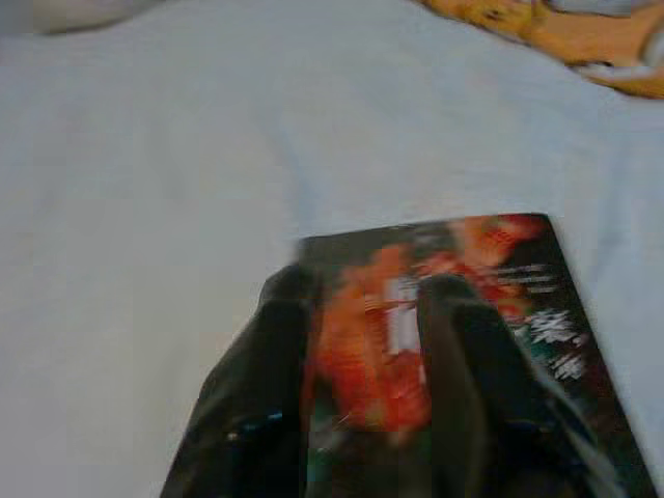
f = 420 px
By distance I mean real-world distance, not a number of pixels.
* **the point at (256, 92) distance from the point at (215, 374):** 430 mm
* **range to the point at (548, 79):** 368 mm
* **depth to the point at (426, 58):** 439 mm
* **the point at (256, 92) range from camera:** 449 mm
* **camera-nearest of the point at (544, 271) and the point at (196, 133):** The point at (544, 271)
